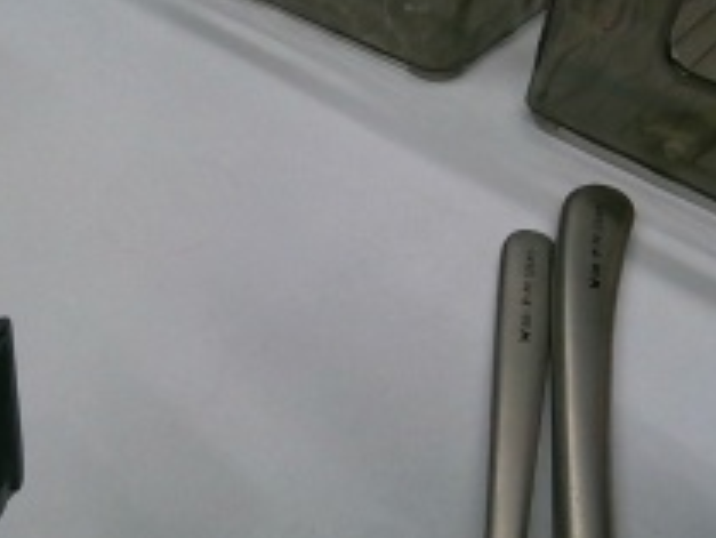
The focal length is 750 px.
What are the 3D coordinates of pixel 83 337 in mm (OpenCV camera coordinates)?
(-64, 16, 170)

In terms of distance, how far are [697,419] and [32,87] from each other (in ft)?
0.708

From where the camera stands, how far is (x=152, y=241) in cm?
19.1

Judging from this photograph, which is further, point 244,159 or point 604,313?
point 244,159

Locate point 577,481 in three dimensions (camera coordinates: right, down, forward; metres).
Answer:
(0.041, 0.041, 0.145)

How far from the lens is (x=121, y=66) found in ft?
0.811

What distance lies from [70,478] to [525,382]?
9.7 cm

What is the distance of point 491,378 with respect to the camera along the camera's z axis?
0.539ft

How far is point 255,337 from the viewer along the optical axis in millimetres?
170

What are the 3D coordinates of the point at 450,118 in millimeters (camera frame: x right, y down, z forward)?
(27, -45, 228)

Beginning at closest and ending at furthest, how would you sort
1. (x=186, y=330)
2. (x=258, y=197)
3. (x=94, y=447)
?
(x=94, y=447) < (x=186, y=330) < (x=258, y=197)

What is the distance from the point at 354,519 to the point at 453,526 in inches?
0.74

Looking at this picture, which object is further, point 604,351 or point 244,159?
point 244,159

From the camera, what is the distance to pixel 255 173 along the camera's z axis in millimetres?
210

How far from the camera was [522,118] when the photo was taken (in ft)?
0.749

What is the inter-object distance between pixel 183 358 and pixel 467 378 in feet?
0.208

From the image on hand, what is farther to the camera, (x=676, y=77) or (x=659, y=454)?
(x=676, y=77)

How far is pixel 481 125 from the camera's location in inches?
8.88

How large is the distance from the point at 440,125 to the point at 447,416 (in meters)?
0.101

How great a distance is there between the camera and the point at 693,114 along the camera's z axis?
194mm

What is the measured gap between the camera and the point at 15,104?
23.3 cm

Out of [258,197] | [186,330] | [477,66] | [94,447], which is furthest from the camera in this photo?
[477,66]

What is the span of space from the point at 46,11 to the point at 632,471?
25.2 centimetres
